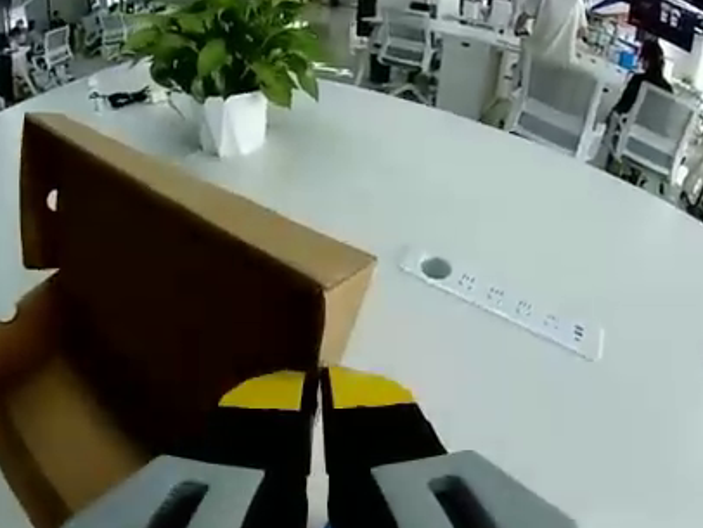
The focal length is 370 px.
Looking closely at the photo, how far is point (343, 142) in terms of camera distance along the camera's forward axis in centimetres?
71.5

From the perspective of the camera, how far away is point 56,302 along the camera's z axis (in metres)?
0.280

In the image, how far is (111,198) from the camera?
0.187 metres

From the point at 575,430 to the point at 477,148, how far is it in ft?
2.061

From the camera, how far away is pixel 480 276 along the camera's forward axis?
0.464 meters

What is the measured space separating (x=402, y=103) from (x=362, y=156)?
1.222ft

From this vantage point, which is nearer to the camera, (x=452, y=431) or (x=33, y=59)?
(x=452, y=431)

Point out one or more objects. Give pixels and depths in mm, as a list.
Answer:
- power strip (506, 298): 437 mm
- lid (177, 284): 178 mm

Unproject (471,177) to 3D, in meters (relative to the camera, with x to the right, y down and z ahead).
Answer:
(0.230, -0.157, 0.653)

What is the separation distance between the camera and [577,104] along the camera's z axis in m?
1.477

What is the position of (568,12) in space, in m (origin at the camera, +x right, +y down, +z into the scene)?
(1.467, -1.514, 1.623)

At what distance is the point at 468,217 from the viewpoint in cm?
55.9

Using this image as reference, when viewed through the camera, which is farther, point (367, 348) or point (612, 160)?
point (612, 160)

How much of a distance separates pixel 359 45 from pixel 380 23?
1835 millimetres

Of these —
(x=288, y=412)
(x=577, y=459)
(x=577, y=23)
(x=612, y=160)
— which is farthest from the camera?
(x=612, y=160)

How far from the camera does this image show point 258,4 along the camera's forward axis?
0.482 meters

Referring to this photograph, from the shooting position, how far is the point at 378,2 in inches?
181.02

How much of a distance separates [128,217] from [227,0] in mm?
471
